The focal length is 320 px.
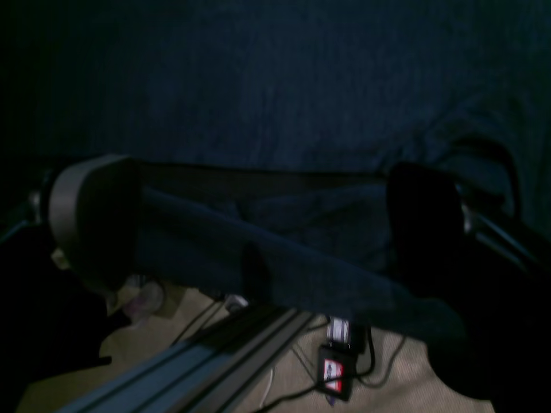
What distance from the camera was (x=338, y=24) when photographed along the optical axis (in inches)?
8.57

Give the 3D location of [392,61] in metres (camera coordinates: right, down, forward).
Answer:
(0.075, -0.093, 0.204)

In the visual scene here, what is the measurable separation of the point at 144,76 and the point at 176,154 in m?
0.09

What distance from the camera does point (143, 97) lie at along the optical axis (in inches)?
11.22

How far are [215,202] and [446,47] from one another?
169 millimetres

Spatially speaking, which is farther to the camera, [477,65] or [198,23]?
[198,23]

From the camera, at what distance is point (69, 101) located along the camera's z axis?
32.2cm

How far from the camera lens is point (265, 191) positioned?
0.19 meters

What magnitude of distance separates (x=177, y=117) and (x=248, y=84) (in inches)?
2.83

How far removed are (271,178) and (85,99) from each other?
0.25 metres

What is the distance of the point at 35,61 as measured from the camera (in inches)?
13.47

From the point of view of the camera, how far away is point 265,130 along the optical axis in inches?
9.29

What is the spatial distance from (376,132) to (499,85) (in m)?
0.07

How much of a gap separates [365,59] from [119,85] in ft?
0.75

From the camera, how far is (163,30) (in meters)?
0.28

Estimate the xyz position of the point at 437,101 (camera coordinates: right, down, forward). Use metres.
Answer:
(0.098, -0.064, 0.194)

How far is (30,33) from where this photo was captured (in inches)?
13.79

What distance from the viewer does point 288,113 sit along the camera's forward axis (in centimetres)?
23.1

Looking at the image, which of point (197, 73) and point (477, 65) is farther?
point (197, 73)

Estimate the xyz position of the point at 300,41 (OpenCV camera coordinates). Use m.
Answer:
(0.018, -0.119, 0.228)

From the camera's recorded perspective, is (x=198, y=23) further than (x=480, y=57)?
Yes
